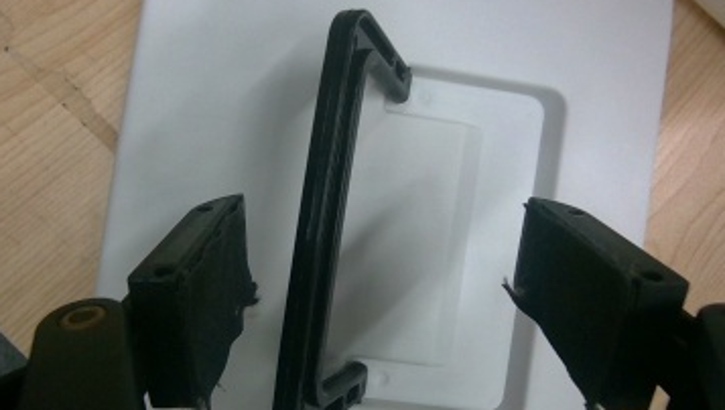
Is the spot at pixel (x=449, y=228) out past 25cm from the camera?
no

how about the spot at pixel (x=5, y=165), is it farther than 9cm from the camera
yes

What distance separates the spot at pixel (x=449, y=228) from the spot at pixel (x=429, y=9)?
about 7.7cm

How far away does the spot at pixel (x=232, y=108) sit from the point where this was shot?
about 15.3cm

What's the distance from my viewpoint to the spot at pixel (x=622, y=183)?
about 15.5cm

